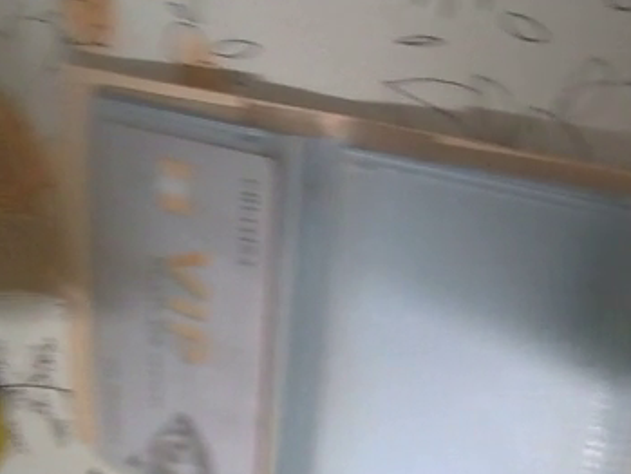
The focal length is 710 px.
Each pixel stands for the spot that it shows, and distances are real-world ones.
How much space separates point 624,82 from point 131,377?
134 mm

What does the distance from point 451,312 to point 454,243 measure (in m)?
0.012

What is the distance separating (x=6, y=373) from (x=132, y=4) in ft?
0.408

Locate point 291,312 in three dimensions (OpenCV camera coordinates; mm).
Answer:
(-5, 15, 144)

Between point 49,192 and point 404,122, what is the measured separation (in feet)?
0.349

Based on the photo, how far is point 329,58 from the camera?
13.7cm

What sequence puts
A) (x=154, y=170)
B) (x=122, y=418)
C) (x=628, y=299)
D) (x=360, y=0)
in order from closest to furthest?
(x=628, y=299), (x=360, y=0), (x=154, y=170), (x=122, y=418)

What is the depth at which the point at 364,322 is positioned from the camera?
13.5 centimetres

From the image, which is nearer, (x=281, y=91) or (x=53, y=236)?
(x=281, y=91)

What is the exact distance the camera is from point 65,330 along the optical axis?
0.658 feet

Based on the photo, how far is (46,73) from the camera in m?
0.184

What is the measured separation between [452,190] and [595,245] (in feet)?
0.086

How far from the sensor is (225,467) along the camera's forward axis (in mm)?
165

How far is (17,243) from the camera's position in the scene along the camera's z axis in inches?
7.74

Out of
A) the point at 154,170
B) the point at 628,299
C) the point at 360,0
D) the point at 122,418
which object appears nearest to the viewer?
the point at 628,299

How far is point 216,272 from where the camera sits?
0.507 feet

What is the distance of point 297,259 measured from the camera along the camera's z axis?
142mm

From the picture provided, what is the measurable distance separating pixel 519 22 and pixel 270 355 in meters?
0.081

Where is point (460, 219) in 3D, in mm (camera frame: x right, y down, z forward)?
(25, -3, 123)

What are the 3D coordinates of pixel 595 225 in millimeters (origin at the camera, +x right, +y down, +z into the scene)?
(45, -2, 112)

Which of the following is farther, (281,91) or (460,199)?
(281,91)

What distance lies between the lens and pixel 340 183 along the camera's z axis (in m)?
0.137

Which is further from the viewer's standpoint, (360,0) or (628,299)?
(360,0)
